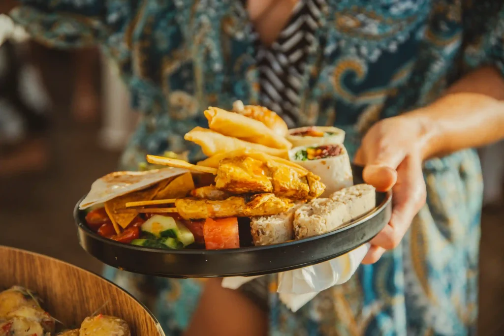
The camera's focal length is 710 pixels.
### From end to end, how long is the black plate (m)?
It comes to about 0.211 meters.

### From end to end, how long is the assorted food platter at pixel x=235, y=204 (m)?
It comes to about 0.254 meters.

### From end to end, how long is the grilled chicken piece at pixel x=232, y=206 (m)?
It comes to about 0.091 meters.

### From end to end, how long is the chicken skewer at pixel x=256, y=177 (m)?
It comes to about 0.147 meters.

